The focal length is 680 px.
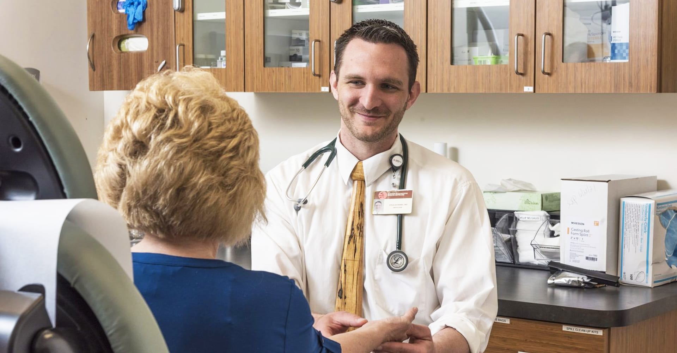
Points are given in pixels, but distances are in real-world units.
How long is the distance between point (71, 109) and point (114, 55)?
0.54m

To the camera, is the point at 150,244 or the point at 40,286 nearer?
the point at 40,286

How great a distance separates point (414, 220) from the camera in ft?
5.80

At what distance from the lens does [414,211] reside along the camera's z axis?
5.83 ft

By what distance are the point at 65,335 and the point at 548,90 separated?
2.19m

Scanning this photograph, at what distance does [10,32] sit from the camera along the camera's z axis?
3.29m

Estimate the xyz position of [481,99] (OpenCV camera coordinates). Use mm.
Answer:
(599, -321, 2865)

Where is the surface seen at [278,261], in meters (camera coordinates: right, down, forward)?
(-0.15, 0.21, 1.73)

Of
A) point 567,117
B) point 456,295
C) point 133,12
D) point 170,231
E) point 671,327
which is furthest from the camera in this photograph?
point 133,12

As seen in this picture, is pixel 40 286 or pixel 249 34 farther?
pixel 249 34

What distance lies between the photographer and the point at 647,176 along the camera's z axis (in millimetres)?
2508

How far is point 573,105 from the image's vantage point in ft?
8.82

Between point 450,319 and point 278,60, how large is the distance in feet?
5.30

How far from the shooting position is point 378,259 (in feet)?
5.74

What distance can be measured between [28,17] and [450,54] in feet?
7.04

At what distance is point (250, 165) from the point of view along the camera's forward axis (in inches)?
39.3

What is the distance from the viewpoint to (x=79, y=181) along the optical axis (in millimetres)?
479

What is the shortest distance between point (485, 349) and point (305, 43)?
1.42 metres

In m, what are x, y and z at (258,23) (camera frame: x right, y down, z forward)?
(-0.34, -0.65, 2.91)

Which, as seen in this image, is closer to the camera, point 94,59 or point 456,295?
point 456,295

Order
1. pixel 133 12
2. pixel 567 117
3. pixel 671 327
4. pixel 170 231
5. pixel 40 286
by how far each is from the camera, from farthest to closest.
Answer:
1. pixel 133 12
2. pixel 567 117
3. pixel 671 327
4. pixel 170 231
5. pixel 40 286

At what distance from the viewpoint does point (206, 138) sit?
930mm

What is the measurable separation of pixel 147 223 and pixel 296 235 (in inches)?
35.4
